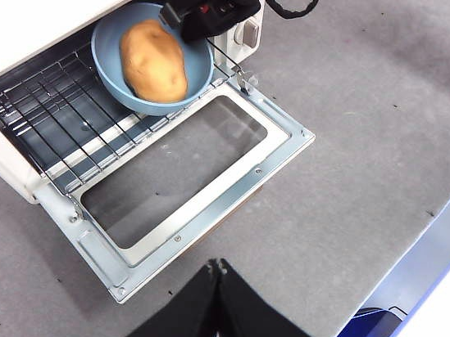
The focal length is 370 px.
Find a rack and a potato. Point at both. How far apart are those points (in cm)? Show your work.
Rack: at (55, 111), depth ≈ 48.6 cm
Potato: at (153, 61), depth ≈ 38.9 cm
Difference in the image plane ≈ 14.7 cm
Depth difference = 48.6 - 38.9 = 9.7 cm
Total distance = sqrt(difference in the image plane^2 + depth difference^2) = sqrt(14.7^2 + 9.7^2) = 17.6 cm
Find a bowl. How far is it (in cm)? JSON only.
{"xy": [111, 59], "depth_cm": 41.6}
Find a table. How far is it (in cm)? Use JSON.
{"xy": [343, 123], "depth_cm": 50.4}
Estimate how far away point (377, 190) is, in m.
0.46
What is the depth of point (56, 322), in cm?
39.9
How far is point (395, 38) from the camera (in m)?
0.57
